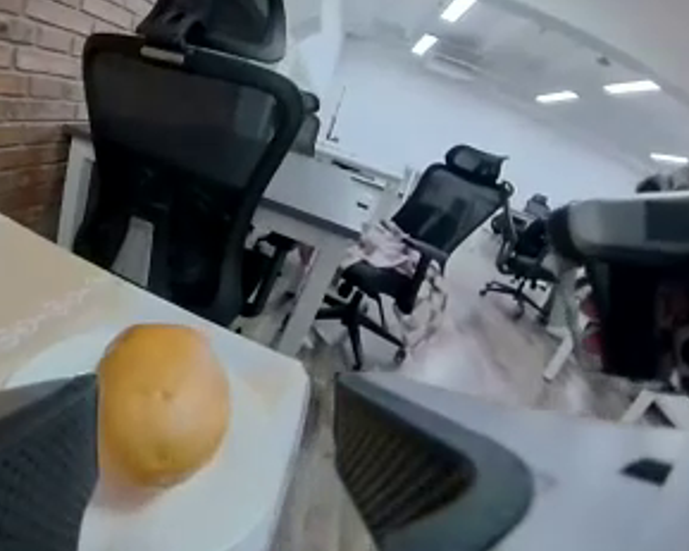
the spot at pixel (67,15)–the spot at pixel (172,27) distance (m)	0.392
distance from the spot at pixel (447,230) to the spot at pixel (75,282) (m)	1.694
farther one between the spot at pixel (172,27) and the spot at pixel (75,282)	spot at pixel (172,27)
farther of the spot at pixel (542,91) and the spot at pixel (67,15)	spot at pixel (542,91)
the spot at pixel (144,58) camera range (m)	0.497
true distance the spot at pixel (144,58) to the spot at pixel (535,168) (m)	6.140
